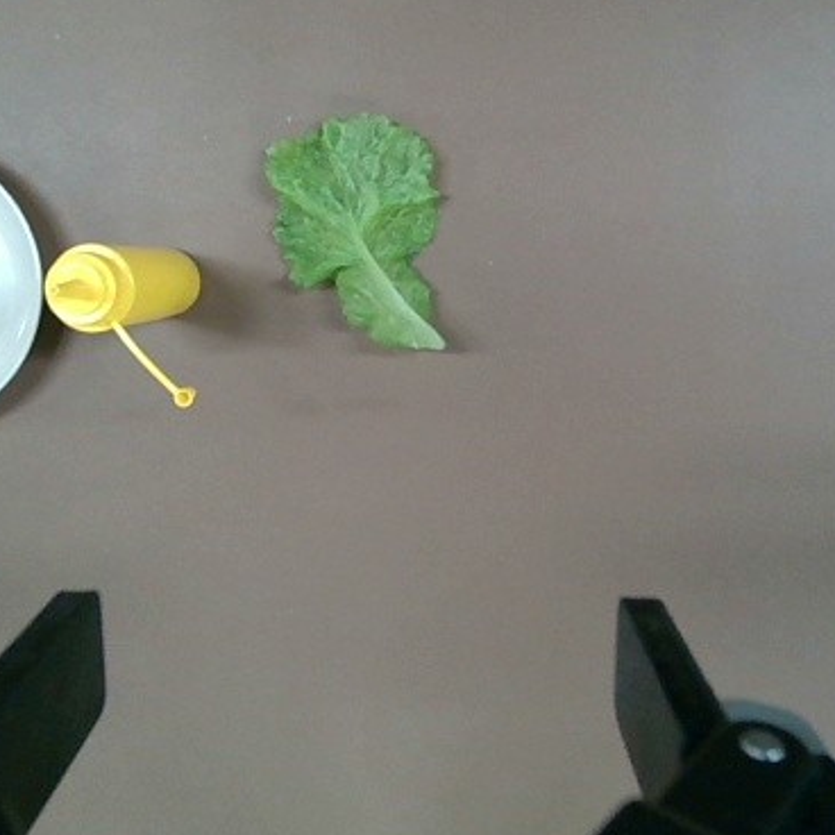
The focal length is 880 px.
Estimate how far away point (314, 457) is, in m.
0.61
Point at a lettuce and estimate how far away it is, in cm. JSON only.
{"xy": [357, 223], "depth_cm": 58.0}
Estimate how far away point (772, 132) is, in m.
0.59
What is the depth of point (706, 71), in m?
0.59
